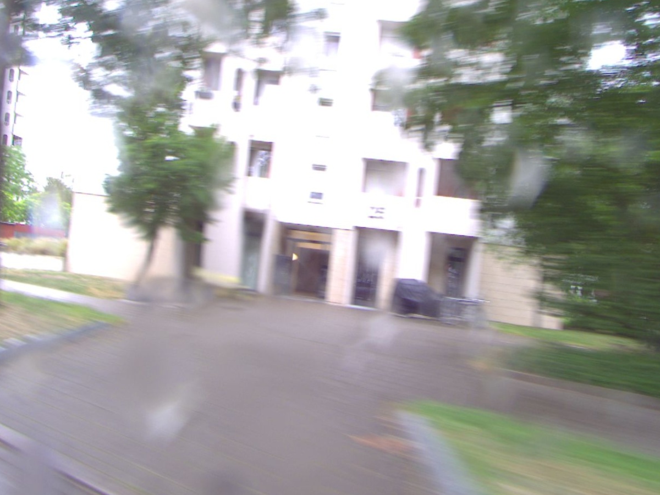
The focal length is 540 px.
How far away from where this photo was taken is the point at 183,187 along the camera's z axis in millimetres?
15559

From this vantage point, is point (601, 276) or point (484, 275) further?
point (484, 275)

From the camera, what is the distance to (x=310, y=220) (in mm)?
22444

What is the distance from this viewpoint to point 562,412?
6593 millimetres

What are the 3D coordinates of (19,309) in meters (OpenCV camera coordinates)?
(-4.92, 0.96, 8.70)

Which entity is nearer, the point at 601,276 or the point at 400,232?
the point at 601,276

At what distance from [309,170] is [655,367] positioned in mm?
16631

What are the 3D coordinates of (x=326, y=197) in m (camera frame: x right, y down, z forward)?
(-0.13, -1.97, 22.45)

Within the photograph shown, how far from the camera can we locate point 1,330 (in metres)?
7.38

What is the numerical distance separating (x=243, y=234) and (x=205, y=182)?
5.69 m

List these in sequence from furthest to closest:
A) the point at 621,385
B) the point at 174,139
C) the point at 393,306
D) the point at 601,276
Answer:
the point at 393,306 > the point at 174,139 > the point at 601,276 > the point at 621,385

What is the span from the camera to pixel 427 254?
20211 millimetres

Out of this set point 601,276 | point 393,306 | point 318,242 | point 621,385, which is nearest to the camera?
point 621,385

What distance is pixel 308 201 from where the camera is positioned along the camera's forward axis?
22483 millimetres

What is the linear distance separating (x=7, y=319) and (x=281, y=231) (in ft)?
52.3

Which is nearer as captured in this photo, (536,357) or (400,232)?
(536,357)

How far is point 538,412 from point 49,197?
169 feet

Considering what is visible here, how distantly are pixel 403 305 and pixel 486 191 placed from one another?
385 inches

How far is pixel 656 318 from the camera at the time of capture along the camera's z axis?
297 inches

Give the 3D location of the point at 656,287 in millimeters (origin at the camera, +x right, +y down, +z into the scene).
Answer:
(4679, 557, 7637)

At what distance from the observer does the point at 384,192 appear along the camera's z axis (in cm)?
2240

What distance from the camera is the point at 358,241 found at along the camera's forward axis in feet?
73.2

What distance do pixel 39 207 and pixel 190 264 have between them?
3370cm
